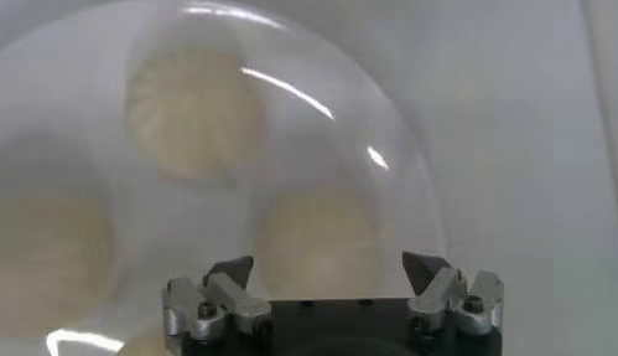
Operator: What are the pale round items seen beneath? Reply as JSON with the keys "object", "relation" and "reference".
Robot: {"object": "pale round items", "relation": "under", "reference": "clear, shiny cover"}
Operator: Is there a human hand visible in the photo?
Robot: No, there is no human hand in view.
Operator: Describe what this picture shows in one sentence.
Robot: A gripper with black and metallic fingers is in front of a clear, shiny round cover, through which several blurry, pale bun-like items can be seen.
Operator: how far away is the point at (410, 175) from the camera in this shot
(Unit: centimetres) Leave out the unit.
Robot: 28.0
